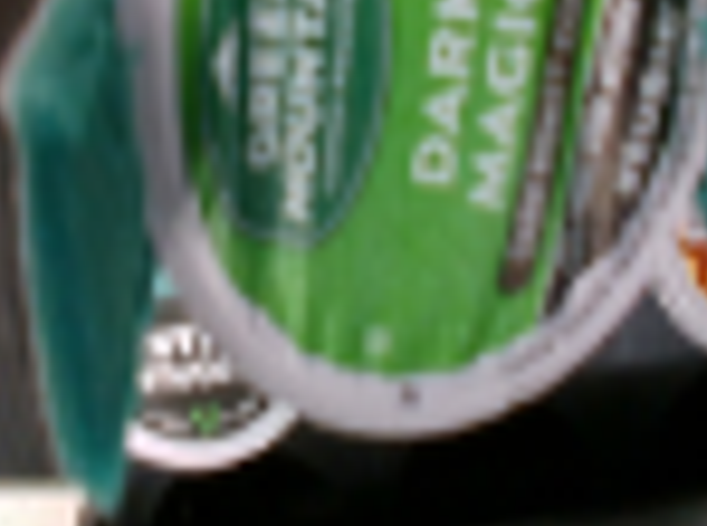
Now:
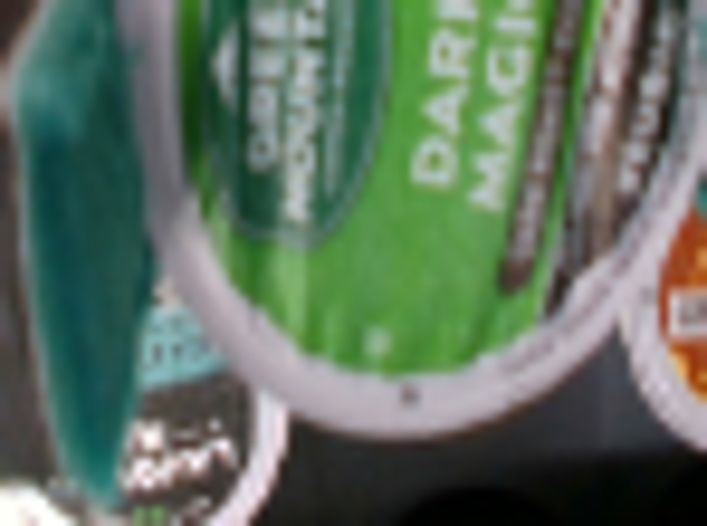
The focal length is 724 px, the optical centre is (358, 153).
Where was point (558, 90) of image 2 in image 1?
moved
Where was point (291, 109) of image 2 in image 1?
moved
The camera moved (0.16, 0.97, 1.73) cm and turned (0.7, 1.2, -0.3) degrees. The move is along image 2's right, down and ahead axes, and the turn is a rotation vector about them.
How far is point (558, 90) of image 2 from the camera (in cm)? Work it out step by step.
Match in image 1: it moved, so can't triangulate
Depth by eye ≈ 9.7 cm
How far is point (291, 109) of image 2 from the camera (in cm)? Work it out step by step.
Match in image 1: it moved, so can't triangulate
Depth by eye ≈ 8.9 cm
